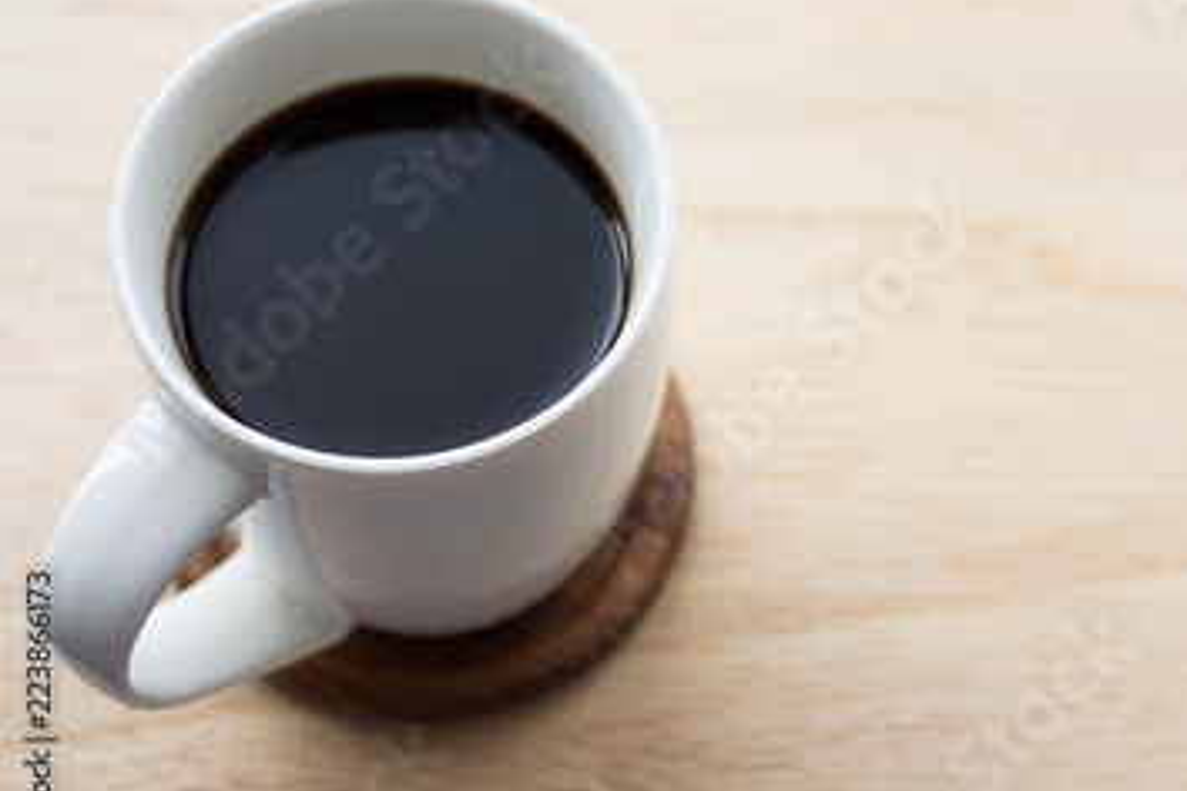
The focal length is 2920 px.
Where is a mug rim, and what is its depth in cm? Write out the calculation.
Pixel: (414, 460)
Edges: (119, 286), (668, 172)
Apparent size = sqrt((668 - 119)**2 + (286 - 172)**2) = 561 px
Actual size ~ 8.7 cm
Depth = focal length * actual size / apparent size = 2920 * 8.7 / 561 = 45.3 cm
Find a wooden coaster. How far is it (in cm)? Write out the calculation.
Pixel: (524, 635)
Edges: (323, 708), (685, 527)
Apparent size = sqrt((685 - 323)**2 + (708 - 527)**2) = 405 px
Actual size ~ 7.3 cm
Depth = focal length * actual size / apparent size = 2920 * 7.3 / 405 = 52.6 cm
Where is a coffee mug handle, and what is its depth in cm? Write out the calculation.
Pixel: (152, 551)
Edges: (102, 454), (243, 678)
Apparent size = sqrt((243 - 102)**2 + (678 - 454)**2) = 265 px
Actual size ~ 4.0 cm
Depth = focal length * actual size / apparent size = 2920 * 4.0 / 265 = 44.1 cm
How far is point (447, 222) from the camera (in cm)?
48.5
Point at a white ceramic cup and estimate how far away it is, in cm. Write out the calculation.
Pixel: (326, 497)
Edges: (192, 698), (528, 8)
Apparent size = sqrt((528 - 192)**2 + (698 - 8)**2) = 767 px
Actual size ~ 12.3 cm
Depth = focal length * actual size / apparent size = 2920 * 12.3 / 767 = 46.8 cm
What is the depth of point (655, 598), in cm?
53.5
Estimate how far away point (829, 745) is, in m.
0.53
